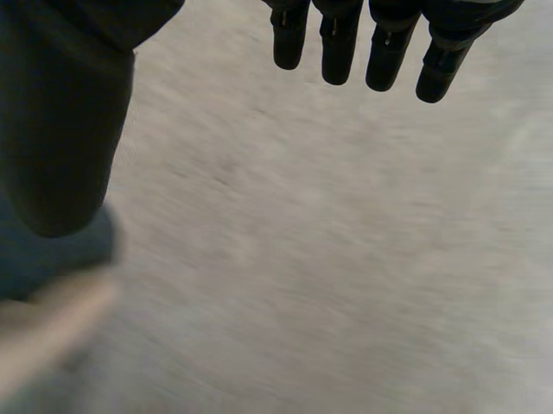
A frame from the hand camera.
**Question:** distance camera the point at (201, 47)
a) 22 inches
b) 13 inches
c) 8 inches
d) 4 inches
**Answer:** a

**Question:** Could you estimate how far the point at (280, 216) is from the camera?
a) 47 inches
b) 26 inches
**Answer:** b

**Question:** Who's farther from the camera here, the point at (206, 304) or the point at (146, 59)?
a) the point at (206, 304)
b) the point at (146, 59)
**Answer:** a

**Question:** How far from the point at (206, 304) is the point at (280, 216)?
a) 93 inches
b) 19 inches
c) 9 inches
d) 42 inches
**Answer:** c

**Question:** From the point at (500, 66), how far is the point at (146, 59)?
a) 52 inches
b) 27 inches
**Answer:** b

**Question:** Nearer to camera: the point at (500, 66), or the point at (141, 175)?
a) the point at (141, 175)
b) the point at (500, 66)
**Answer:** a

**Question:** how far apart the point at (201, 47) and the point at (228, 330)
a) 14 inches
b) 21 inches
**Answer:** b

